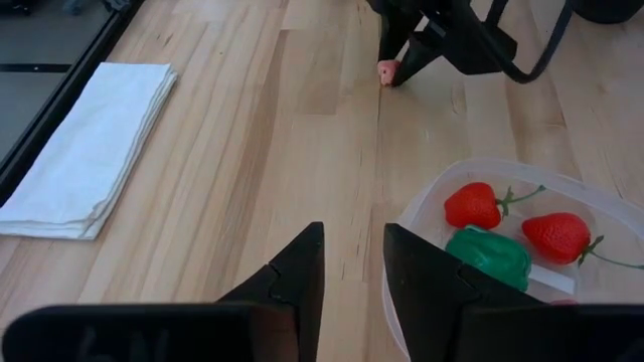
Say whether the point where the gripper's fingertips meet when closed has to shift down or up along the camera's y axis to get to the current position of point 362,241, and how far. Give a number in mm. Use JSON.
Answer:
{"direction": "down", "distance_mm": 32}

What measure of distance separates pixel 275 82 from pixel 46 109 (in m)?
0.288

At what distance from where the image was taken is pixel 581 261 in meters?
0.254

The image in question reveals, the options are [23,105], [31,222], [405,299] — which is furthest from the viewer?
[23,105]

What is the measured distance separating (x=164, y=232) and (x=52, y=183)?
5.79 inches

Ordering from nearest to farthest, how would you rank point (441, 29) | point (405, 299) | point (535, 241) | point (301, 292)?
point (301, 292), point (405, 299), point (535, 241), point (441, 29)

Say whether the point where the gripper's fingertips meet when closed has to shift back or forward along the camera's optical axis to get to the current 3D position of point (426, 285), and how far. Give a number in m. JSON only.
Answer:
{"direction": "back", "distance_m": 0.038}

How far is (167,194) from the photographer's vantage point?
1.108ft

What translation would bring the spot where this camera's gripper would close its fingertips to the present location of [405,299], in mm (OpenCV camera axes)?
(11, 11, -24)

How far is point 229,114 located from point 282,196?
13.5 centimetres

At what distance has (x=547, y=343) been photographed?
0.126 ft

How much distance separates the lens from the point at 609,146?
312mm

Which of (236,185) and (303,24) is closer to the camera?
(236,185)

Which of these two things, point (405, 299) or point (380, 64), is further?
point (380, 64)

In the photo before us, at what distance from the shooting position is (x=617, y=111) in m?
0.331

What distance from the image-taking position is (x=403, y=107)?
14.30 inches

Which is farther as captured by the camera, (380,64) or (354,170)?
(380,64)

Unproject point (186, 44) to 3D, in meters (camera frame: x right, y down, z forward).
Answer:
(-0.198, -0.201, 0.465)

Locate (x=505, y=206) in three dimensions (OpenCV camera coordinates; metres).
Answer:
(0.146, 0.018, 0.261)

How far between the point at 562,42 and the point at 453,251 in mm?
328

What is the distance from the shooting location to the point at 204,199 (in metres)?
0.329

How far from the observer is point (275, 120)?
0.373 meters

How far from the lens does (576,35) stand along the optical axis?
0.392 metres

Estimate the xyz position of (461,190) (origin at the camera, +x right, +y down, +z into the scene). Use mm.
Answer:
(114, 5, 271)

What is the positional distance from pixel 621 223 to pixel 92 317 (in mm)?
367

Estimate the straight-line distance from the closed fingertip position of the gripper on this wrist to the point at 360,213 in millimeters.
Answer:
195

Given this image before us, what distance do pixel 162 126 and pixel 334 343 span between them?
31.1cm
